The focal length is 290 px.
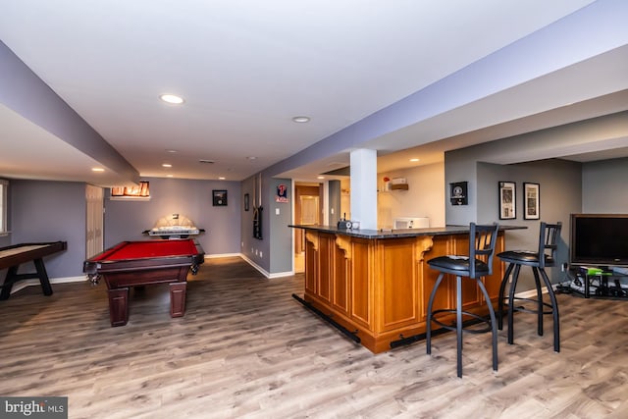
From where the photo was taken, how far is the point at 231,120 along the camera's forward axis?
9.36 ft

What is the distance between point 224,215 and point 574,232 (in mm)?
7274

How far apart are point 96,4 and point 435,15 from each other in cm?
151

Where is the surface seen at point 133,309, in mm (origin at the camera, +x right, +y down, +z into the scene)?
(-2360, 1312, 3812)

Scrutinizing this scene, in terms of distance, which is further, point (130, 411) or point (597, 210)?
point (597, 210)

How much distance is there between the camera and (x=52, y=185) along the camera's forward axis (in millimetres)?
5016

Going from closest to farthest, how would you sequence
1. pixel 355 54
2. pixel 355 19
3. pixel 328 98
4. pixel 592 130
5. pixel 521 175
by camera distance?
pixel 355 19
pixel 355 54
pixel 328 98
pixel 592 130
pixel 521 175

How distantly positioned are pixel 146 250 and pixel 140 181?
12.5 ft

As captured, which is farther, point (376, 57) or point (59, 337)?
point (59, 337)

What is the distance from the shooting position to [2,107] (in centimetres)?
161

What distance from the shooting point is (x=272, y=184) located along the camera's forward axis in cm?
563

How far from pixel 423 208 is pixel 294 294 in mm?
3031

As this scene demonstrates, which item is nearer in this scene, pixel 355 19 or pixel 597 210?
pixel 355 19

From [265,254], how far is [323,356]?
3.51 m

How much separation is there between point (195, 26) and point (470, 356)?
122 inches

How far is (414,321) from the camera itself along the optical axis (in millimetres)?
2852

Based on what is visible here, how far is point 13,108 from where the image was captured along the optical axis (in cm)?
167

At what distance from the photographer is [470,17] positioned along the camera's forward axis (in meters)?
1.37

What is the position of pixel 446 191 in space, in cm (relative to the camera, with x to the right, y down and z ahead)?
(190, -25, 417)

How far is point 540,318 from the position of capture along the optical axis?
2.87m

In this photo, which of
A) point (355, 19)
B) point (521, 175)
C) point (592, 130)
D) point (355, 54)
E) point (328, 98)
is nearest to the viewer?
point (355, 19)

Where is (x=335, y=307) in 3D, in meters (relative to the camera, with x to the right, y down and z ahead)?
(0.24, 1.10, 3.27)

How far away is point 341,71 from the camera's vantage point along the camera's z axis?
74.5 inches
